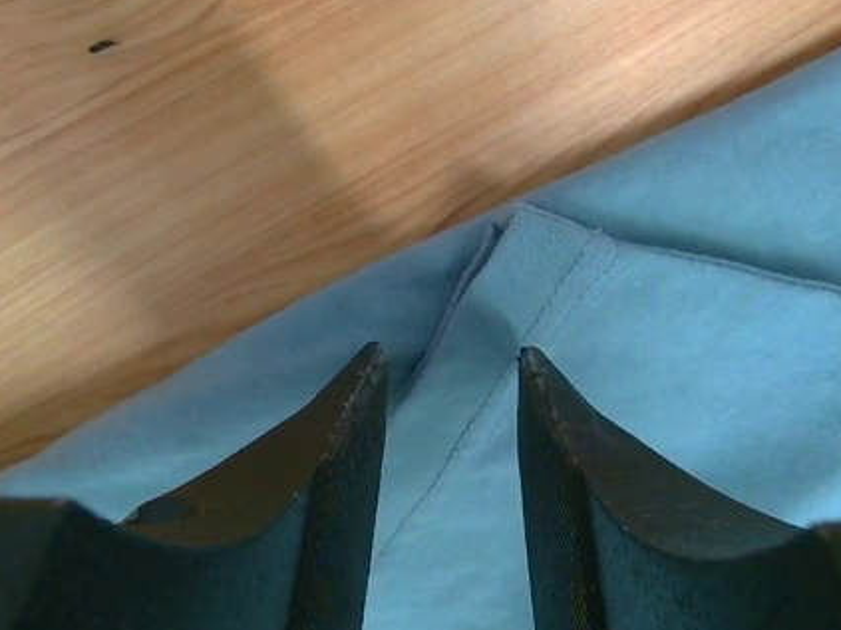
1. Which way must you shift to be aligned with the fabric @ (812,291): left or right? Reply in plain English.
It's right for the fabric.
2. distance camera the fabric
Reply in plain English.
Approximately 15.4 cm.
